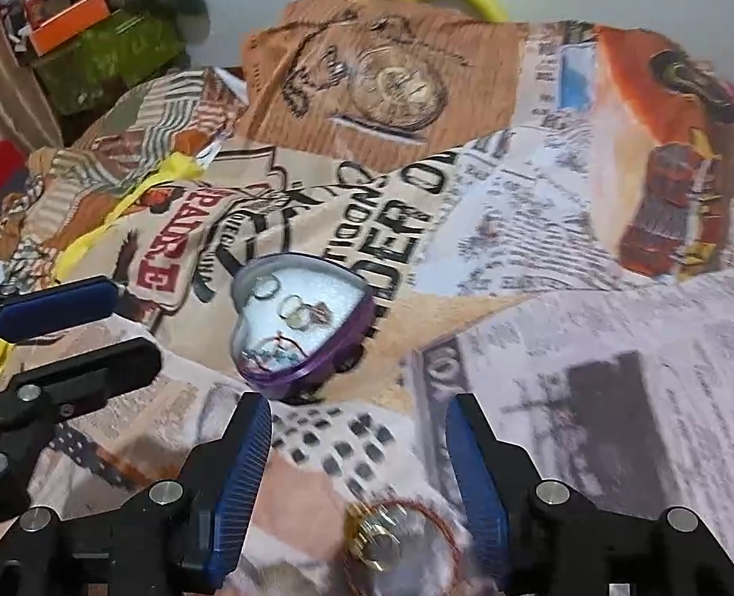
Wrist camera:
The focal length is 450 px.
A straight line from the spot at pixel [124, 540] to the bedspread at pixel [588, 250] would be 33.3 centimetres long.
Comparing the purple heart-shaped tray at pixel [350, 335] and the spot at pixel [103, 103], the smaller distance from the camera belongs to the purple heart-shaped tray at pixel [350, 335].
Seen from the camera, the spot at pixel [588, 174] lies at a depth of 37.4 centimetres.
